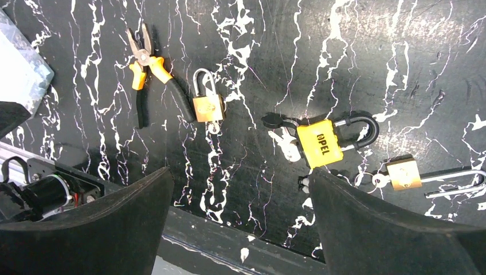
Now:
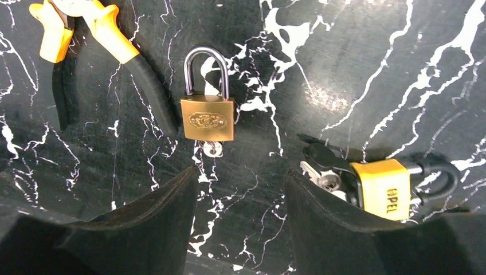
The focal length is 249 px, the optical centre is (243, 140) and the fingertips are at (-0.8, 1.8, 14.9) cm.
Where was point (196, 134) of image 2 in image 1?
[202, 117]
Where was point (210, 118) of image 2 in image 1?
[207, 106]
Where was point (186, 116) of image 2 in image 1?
[196, 107]
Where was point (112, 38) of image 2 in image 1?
[160, 72]
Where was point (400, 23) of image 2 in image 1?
[296, 33]
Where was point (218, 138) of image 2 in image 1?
[213, 118]
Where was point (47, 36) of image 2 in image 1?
[135, 78]
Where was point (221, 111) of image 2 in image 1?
[213, 101]
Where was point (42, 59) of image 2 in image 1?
[132, 89]
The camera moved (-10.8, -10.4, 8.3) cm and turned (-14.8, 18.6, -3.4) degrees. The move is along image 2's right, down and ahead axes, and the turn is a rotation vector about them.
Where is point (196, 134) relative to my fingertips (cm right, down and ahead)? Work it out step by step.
In image 1: (202, 117)
Lens distortion: small
Corrected for the turn = (202, 117) rotated by (14.8, -18.6, 3.4) degrees = (108, 36)
Shift in y = 36 - 134 = -98 px
Pixels from centre = 36 - 140 = -104 px
Depth = (focal length * move down - pixels from centre * move ahead) / shift = (249 * (-10.4) - (-104) * 8.3) / (-98) = (-2589.6 - (-863.2)) / (-98) = -1726.4 / (-98) = 17.6 cm
Right of the camera = (x - centre x) * depth / focal length = (196 - 243) * 17.6 / 249 = -3.3 cm
Down from the camera = (y - centre y) * depth / focal length = (134 - 140) * 17.6 / 249 = -0.4 cm
Offset = (right, down, depth) - fingertips = (-3.3, -0.4, 17.6) - (-0.8, 1.8, 14.9) = (-2.5, -2.2, 2.7) cm
Between the fingers? no
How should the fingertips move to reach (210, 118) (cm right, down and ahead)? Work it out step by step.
In image 1: (207, 106)
Lens distortion: small
Corrected for the turn = (207, 106) rotated by (14.8, -18.6, 3.4) degrees = (115, 22)
Shift in y = 22 - 118 = -96 px
Pixels from centre = 22 - 140 = -118 px
Depth = (focal length * move down - pixels from centre * move ahead) / shift = (249 * (-10.4) - (-118) * 8.3) / (-96) = (-2589.6 - (-979.4)) / (-96) = -1610.2 / (-96) = 16.8 cm
Right of the camera = (x - centre x) * depth / focal length = (210 - 243) * 16.8 / 249 = -2.2 cm
Down from the camera = (y - centre y) * depth / focal length = (118 - 140) * 16.8 / 249 = -1.5 cm
Offset = (right, down, depth) - fingertips = (-2.2, -1.5, 16.8) - (-0.8, 1.8, 14.9) = (-1.4, -3.3, 1.9) cm
Between the fingers? no
